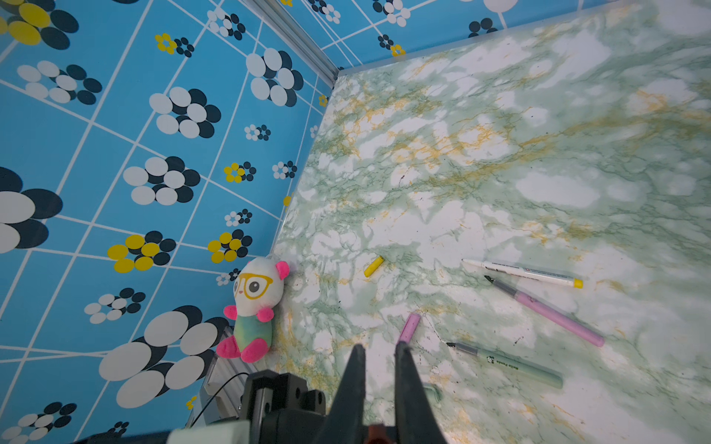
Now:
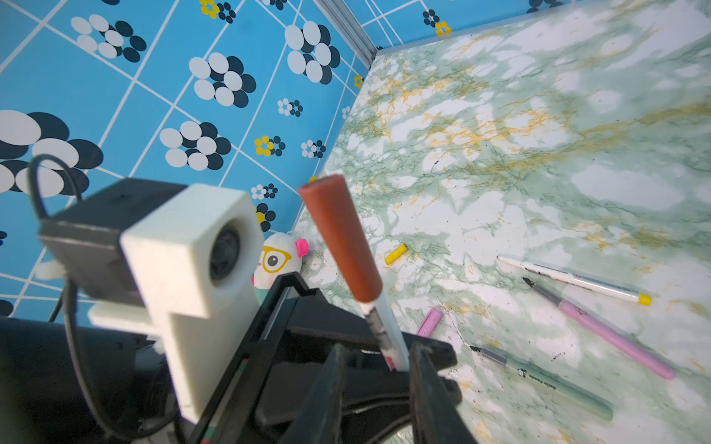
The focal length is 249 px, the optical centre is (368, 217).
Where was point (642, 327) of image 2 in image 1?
[578, 306]
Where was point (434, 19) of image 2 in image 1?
[389, 42]
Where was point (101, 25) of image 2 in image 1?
[51, 71]
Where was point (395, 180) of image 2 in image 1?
[366, 195]
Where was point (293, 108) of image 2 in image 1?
[261, 132]
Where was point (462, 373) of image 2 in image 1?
[442, 368]
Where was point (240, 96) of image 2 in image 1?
[205, 126]
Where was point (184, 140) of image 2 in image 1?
[150, 176]
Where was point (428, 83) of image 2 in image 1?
[388, 102]
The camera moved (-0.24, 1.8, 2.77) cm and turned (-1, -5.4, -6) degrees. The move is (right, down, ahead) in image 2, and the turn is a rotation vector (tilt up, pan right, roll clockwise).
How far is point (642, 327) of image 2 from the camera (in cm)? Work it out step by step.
In image 1: (578, 306)
Lens distortion: small
With the camera's turn undone = (578, 306) rotated by (1, 5.4, 6) degrees = (608, 333)
Shift in x = 608 − 642 = -34 px
Pixels from centre = 608 − 368 = 240 px
Depth = (focal length × move right − pixels from centre × move ahead) ÷ shift = (249 × (-0.24) − 240 × 2.77) ÷ (-34) = (-59.76 − 664.8) ÷ (-34) = -724.56 ÷ (-34) = 21.3 cm
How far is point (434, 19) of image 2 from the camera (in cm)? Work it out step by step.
In image 1: (389, 42)
Lens distortion: small, but non-square pixels can throw off triangulation
Depth ≈ 52.0 cm
